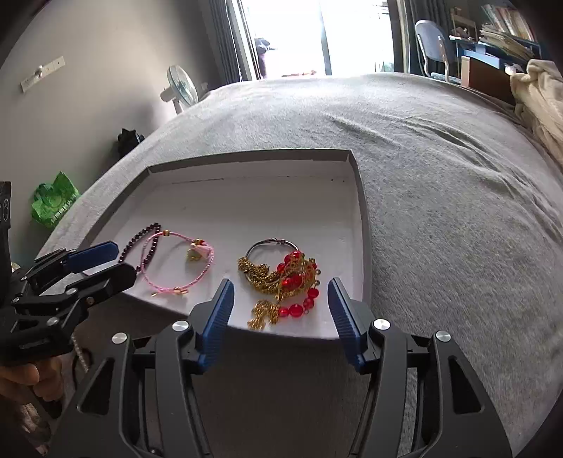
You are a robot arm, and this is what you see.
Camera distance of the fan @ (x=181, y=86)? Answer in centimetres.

128.3 cm

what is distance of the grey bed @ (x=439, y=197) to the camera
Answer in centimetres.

18.6 cm

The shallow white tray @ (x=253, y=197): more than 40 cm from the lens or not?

no

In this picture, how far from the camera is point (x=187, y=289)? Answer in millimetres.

164 mm

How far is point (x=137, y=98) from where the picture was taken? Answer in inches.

46.0 in

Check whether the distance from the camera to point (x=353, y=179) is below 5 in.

no

